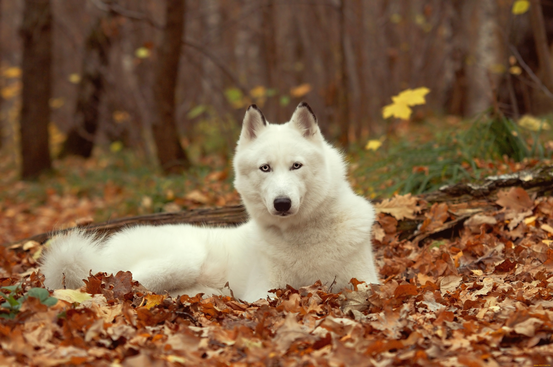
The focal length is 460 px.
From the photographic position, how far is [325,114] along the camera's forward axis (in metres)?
15.4

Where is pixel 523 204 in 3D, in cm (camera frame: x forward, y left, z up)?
(489, -263, -22)

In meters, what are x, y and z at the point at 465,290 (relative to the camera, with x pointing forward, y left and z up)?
(3.54, -1.46, -0.82)

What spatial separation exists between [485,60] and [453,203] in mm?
6651

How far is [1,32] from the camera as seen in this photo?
2966cm

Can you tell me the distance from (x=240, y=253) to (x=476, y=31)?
931 centimetres

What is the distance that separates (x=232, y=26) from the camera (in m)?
17.1

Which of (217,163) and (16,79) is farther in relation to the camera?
(16,79)

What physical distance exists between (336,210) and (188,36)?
19468 millimetres

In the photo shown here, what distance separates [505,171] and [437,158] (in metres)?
0.94

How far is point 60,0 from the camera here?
74.7ft

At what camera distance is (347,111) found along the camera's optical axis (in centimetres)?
1017

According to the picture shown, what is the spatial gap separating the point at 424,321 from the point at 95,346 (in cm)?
196

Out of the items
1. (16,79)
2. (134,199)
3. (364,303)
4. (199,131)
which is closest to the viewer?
(364,303)

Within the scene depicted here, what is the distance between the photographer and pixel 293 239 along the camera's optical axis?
3.69 meters

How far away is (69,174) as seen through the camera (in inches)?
527

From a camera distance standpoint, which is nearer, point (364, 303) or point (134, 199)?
point (364, 303)

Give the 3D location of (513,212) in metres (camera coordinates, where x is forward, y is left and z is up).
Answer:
(4.84, -2.50, -0.30)

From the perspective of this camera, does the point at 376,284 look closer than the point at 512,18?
Yes

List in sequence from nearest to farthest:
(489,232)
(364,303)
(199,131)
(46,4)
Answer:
(364,303), (489,232), (46,4), (199,131)

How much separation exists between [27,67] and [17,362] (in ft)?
41.0

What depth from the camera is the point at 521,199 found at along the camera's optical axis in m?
4.90

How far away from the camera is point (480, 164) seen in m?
6.09
